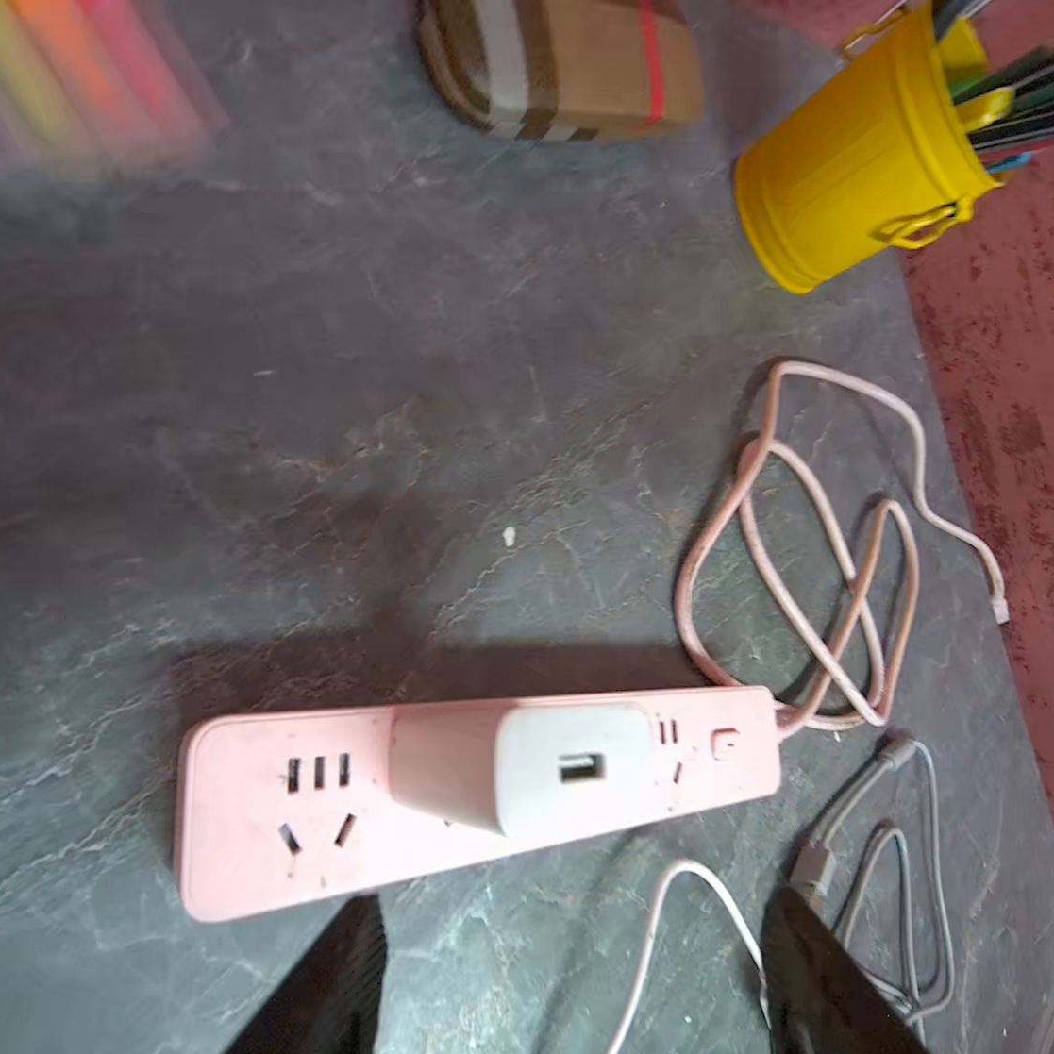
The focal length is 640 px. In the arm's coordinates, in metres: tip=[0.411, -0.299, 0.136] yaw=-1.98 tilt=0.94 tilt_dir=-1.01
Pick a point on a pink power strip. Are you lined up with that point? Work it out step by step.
Pink power strip: at (292, 823)
Where the gripper would land, going straight down: (353, 843)
Error right in the image ≈ -0.015 m
Error up in the image ≈ 0.005 m
Image right, in the arm's axes = (cos(yaw), sin(yaw)) = (cos(-1.98), sin(-1.98)) = (-0.398, -0.917)
Image up, in the arm's axes = (-sin(yaw), cos(yaw)) = (0.917, -0.398)
Move = error right * image right + error up * image up = -0.015 * (-0.398, -0.917) + 0.005 * (0.917, -0.398) = (0.011, 0.012) m
Target = tip + move = (0.411, -0.299) + (0.011, 0.012) = (0.422, -0.287) m
Distance to move = sqrt(0.011^2 + 0.012^2) = 0.016 m
Lined up (within 0.02 m)? 0.016 < 0.02, so yes
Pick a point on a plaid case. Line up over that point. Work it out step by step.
Plaid case: at (543, 68)
Where the gripper would land, going straight down: (353, 843)
Error right in the image ≈ 0.051 m
Error up in the image ≈ 0.270 m
Image right, in the arm's axes = (cos(yaw), sin(yaw)) = (cos(-1.98), sin(-1.98)) = (-0.398, -0.917)
Image up, in the arm's axes = (-sin(yaw), cos(yaw)) = (0.917, -0.398)
Move = error right * image right + error up * image up = 0.051 * (-0.398, -0.917) + 0.270 * (0.917, -0.398) = (0.227, -0.154) m
Target = tip + move = (0.411, -0.299) + (0.227, -0.154) = (0.638, -0.453) m
Distance to move = sqrt(0.227^2 + (-0.154)^2) = 0.274 m
Already lined up (within 0.02 m)? 0.274 >= 0.02, so no
